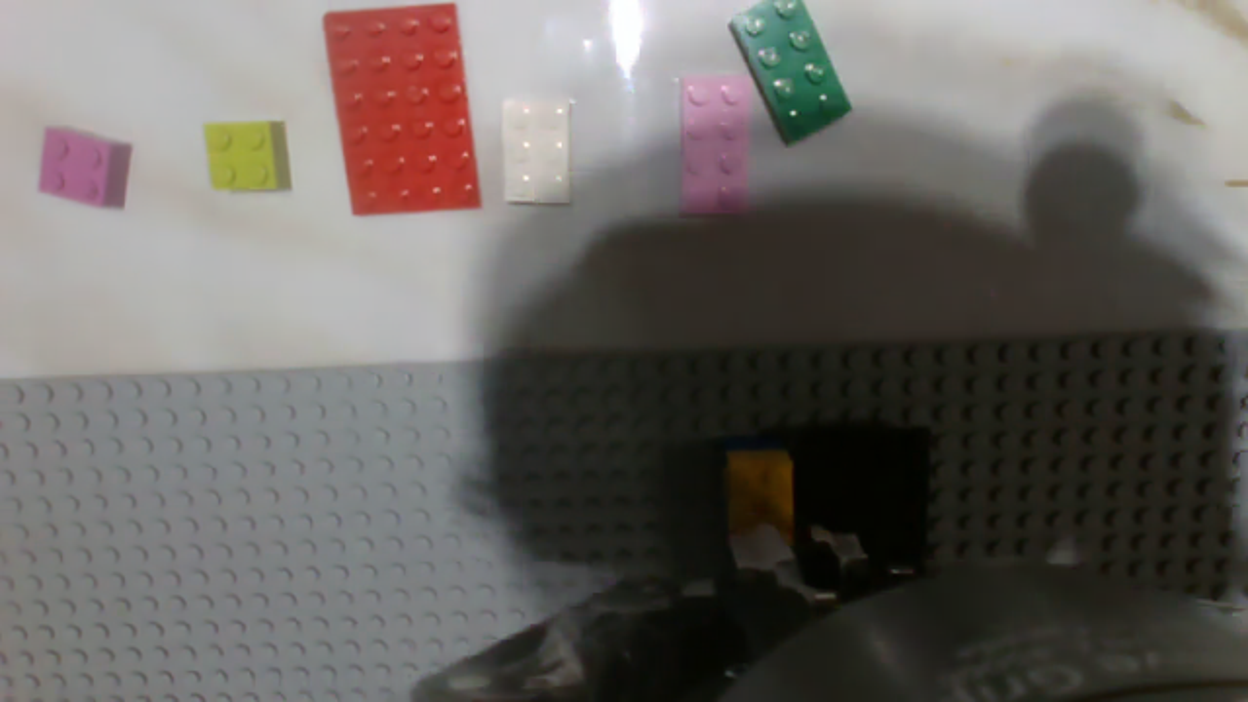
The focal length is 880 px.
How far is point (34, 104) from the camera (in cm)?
21.9
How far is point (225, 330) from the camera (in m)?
0.233
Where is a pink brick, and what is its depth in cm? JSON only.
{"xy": [712, 94], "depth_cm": 21.2}
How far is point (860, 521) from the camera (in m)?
0.233
